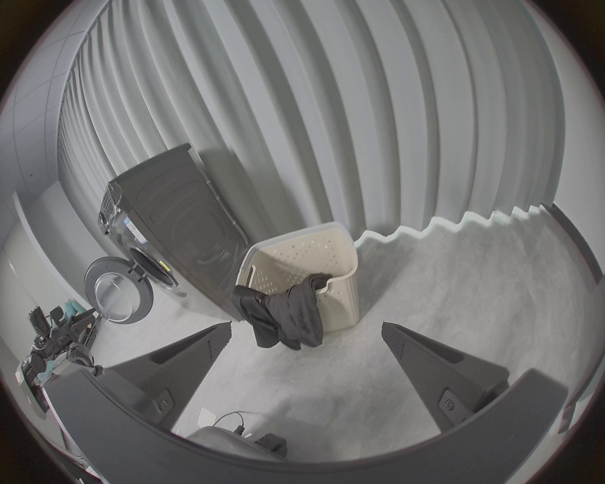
Q: The spot at pixel <339, 284> — depth? Reply in plain English.
A: I'd say 40.5 centimeters.
Q: Of the spot at pixel <360, 273> and the spot at pixel <407, 138>, which one is farther from the camera? Reply in plain English.
A: My answer is the spot at pixel <360, 273>.
Q: How far into the scene is the spot at pixel <305, 275>, counting from the camera? Reply in plain English.
A: The depth is 73.8 centimeters.
Q: Estimate the distance between the camera and the spot at pixel <214, 288>. Reply in plain English.
A: Roughly 65.6 centimeters from the viewpoint.
Q: How much distance separates the camera from the spot at pixel <265, 96>? Reply in plain English.
A: Maybe 51.7 centimeters.
